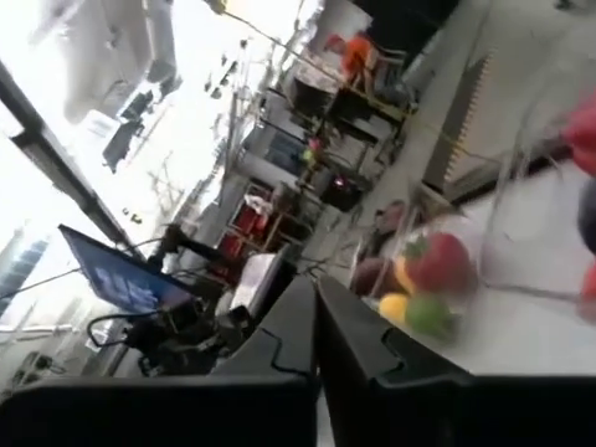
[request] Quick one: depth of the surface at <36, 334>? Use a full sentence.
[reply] Along the camera's viewing axis, the surface at <36, 334> is 3.00 m out.
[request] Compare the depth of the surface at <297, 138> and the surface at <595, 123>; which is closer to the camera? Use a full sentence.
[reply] Depth-wise, of the surface at <297, 138> and the surface at <595, 123>, the nearer is the surface at <595, 123>.
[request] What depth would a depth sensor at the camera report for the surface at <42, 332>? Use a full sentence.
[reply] Measured from the camera, the surface at <42, 332> is 3.05 m away.
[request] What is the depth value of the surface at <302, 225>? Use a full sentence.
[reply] The surface at <302, 225> lies at roughly 4.59 m from the camera.
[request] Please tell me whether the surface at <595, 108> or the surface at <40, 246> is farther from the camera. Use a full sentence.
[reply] From the camera's viewpoint, the farther of the surface at <595, 108> and the surface at <40, 246> is the surface at <40, 246>.
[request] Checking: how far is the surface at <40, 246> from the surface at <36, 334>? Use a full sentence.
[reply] The 3D distance between the surface at <40, 246> and the surface at <36, 334> comes to 0.71 m.
